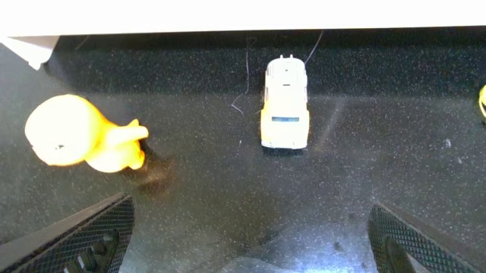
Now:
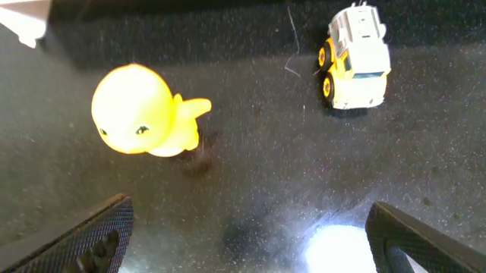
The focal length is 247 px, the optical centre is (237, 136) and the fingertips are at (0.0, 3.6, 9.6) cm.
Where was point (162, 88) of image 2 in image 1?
[93, 114]
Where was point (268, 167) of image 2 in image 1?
[196, 193]
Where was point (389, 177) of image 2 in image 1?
[306, 217]
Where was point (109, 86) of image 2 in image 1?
[43, 109]
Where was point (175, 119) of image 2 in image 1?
[106, 141]
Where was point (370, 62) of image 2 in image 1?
[286, 108]
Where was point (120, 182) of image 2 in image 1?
[72, 190]
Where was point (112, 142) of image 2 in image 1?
[39, 154]
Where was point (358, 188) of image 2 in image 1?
[274, 224]
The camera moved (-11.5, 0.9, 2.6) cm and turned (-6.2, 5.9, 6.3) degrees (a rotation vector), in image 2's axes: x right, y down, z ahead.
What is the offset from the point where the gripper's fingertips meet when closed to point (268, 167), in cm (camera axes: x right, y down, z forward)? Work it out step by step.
Match in image 1: (196, 193)
Lens distortion: small
Without the rotation = (196, 193) rotated by (6.2, -5.9, -6.3) degrees = (176, 172)
Disparity in x = 176 - 268 = -92 px
Pixels from centre = 176 - 237 = -61 px
Depth = (focal length × move right - pixels from centre × move ahead) / disparity = (247 × (-11.5) - (-61) × 2.6) / (-92) = (-2840.5 - (-158.6)) / (-92) = -2681.9 / (-92) = 29.2 cm
Right of the camera = (x - centre x) × depth / focal length = (268 - 237) × 29.2 / 247 = 3.7 cm
Down from the camera = (y - centre y) × depth / focal length = (167 - 136) × 29.2 / 247 = 3.7 cm
From the fingertips = (right, down, depth) - fingertips = (3.7, 3.7, 29.2) - (0.0, 3.6, 9.6) = (3.7, 0.1, 19.6) cm
Between the fingers? no
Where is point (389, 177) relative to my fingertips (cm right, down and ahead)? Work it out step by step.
Match in image 1: (306, 217)
Lens distortion: small
Without the rotation = (306, 217) rotated by (6.2, -5.9, -6.3) degrees = (284, 181)
Disparity in x = 284 - 389 = -105 px
Pixels from centre = 284 - 237 = 47 px
Depth = (focal length × move right - pixels from centre × move ahead) / disparity = (247 × (-11.5) - 47 × 2.6) / (-105) = (-2840.5 - 122.2) / (-105) = -2962.7 / (-105) = 28.2 cm
Right of the camera ≈ 17.6 cm
Down from the camera ≈ 4.6 cm
From the fingertips = (right, down, depth) - fingertips = (17.6, 4.6, 28.2) - (0.0, 3.6, 9.6) = (17.6, 1.0, 18.6) cm
Between the fingers? no
